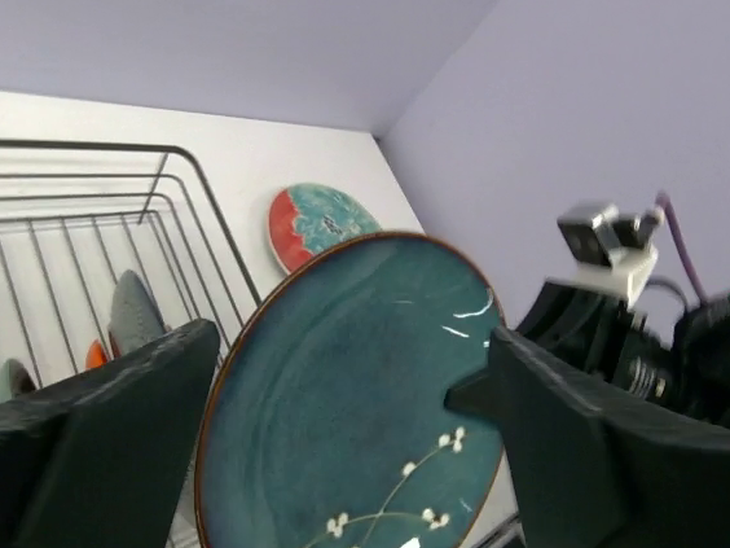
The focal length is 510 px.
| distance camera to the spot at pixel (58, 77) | 0.619 metres. |
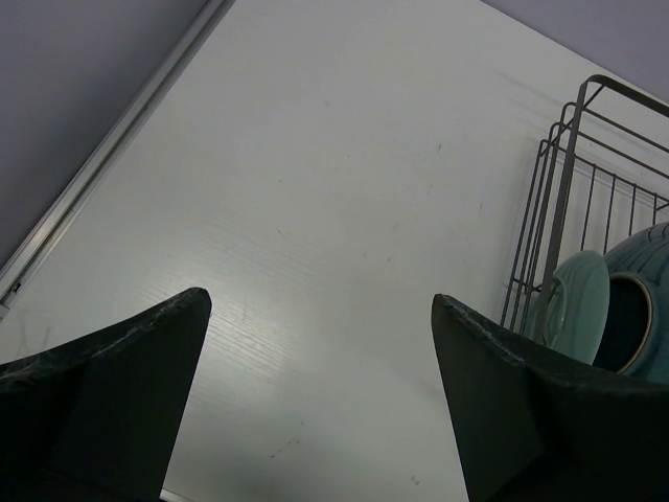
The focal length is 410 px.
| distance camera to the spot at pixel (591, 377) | 0.073 metres. |
